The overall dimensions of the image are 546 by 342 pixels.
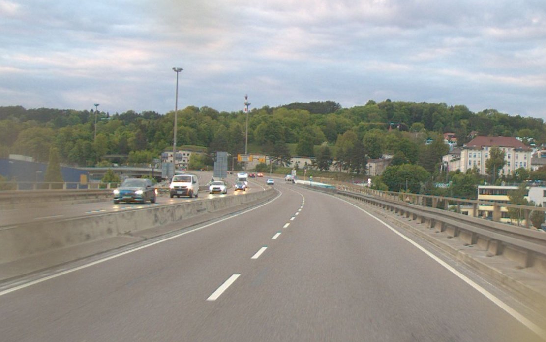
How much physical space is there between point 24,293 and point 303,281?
3992mm

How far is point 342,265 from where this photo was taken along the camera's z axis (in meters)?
14.8

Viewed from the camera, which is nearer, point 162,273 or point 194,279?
point 194,279

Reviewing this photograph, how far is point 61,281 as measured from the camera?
12.4m

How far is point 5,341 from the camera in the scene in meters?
7.75

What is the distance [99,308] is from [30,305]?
877 millimetres

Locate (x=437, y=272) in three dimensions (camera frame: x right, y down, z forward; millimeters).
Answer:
(2867, 1687, 13681)

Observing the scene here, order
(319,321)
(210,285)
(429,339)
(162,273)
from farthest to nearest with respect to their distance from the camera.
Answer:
(162,273), (210,285), (319,321), (429,339)

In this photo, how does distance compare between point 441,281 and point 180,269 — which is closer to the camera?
point 441,281

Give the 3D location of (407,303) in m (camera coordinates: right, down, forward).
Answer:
(1.71, 1.61, 9.99)

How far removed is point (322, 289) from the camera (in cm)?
1131

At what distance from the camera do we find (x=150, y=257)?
16.2 m

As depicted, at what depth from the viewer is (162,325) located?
8.56 metres

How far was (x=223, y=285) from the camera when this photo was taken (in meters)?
11.9

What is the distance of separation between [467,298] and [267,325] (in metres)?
3.25

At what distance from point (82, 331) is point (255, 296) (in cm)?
293

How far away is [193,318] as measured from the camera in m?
9.04

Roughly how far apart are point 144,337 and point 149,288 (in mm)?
3679

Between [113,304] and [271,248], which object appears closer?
[113,304]

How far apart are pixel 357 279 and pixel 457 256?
4.73 meters

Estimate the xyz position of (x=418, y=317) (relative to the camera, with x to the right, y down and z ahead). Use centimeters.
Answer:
(167, 160, 899)

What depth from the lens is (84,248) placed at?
56.8 ft

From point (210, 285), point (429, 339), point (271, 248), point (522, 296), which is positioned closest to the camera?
point (429, 339)
